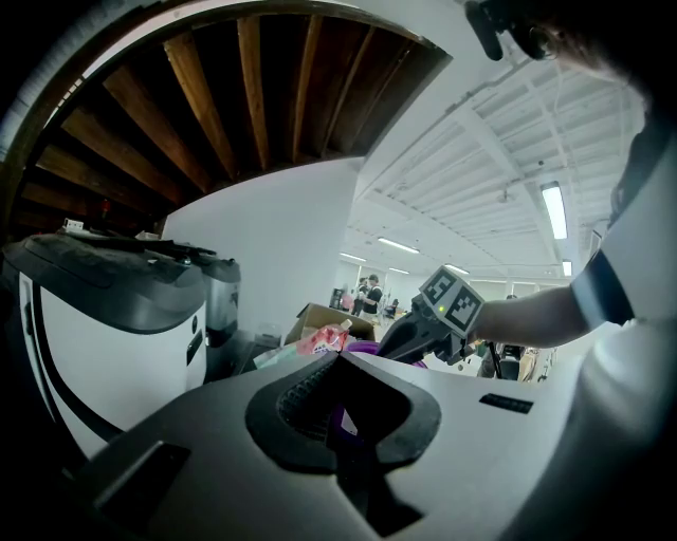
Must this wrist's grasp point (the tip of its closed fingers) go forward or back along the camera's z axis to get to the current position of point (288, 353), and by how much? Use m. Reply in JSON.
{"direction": "forward", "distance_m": 0.225}

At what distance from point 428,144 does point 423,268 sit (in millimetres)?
4207

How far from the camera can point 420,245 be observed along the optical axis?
3873 mm

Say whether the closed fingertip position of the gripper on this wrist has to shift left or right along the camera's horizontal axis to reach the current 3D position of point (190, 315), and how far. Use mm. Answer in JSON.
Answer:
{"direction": "left", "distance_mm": 393}

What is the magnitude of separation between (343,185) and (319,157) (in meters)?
0.353

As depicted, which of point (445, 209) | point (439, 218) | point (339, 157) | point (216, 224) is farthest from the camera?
point (439, 218)

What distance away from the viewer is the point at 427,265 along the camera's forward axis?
15.207 ft

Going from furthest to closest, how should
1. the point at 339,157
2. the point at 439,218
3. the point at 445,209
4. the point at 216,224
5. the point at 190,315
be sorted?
the point at 439,218, the point at 445,209, the point at 339,157, the point at 216,224, the point at 190,315

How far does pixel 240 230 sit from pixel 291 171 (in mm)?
711

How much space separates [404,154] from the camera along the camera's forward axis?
119.7 centimetres

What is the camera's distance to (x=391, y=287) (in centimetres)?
514.3

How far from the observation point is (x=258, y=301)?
1305 mm

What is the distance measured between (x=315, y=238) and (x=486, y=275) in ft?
18.776

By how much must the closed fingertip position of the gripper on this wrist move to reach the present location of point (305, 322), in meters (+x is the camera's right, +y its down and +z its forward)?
(-0.187, 0.239, 0.773)

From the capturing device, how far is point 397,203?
2420 mm

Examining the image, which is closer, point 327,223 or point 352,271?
point 327,223

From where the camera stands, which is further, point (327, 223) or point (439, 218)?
point (439, 218)

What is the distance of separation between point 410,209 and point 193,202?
296.7cm

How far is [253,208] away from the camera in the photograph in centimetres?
124.8

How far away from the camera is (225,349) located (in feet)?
2.872

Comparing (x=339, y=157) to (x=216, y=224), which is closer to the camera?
(x=216, y=224)

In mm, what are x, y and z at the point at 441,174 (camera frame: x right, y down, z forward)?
(1249, -1158, 1530)

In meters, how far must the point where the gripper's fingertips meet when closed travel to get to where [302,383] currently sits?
0.052

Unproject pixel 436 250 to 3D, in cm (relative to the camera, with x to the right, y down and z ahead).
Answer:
(269.4, -56.7, 389.8)

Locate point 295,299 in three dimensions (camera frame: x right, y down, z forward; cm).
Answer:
(-36.9, 25.1, 141.0)

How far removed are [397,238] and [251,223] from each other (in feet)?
11.265

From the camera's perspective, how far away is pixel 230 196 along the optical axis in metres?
1.176
